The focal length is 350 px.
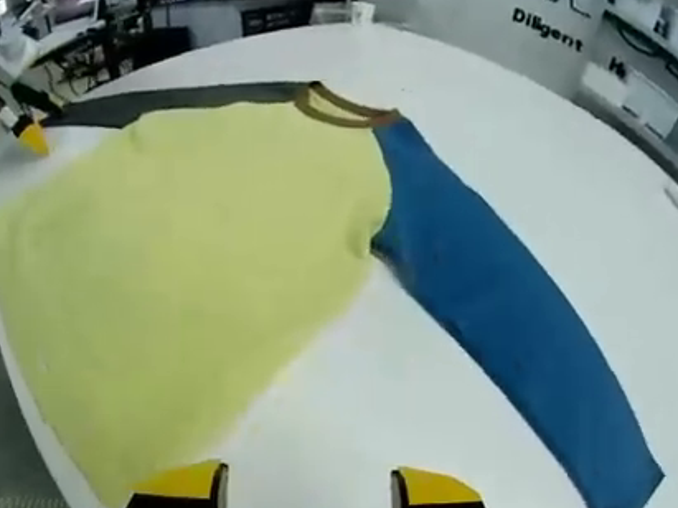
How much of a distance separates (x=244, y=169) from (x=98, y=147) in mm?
217

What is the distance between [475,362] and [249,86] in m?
0.44

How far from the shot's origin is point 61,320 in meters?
0.18

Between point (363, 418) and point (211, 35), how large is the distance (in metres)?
2.53

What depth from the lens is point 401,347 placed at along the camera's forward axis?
20.5cm

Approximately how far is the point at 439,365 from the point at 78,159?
1.435 ft

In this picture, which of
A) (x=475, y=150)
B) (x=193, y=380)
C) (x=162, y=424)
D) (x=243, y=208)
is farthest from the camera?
(x=475, y=150)

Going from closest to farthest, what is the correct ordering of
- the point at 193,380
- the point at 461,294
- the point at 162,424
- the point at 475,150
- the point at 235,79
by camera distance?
the point at 162,424
the point at 193,380
the point at 461,294
the point at 475,150
the point at 235,79

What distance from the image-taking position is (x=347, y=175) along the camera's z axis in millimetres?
309

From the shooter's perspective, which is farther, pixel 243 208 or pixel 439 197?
pixel 439 197

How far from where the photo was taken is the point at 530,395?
0.19 m

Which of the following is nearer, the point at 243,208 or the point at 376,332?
the point at 376,332

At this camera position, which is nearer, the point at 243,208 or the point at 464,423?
the point at 464,423

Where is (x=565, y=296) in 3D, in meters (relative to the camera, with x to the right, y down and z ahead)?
(0.194, 0.027, 0.252)

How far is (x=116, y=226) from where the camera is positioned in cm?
24.6

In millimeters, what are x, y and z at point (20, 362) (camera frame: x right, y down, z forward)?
(-218, 65, 157)

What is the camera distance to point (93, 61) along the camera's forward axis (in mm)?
2731

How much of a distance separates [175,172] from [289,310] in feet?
0.62

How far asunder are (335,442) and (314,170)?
0.751 ft

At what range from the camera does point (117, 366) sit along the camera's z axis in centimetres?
16.9

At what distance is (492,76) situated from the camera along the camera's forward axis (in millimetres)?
716

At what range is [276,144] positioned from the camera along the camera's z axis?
33.8cm

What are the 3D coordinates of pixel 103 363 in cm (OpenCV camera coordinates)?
(-14.2, 6.2, 16.8)
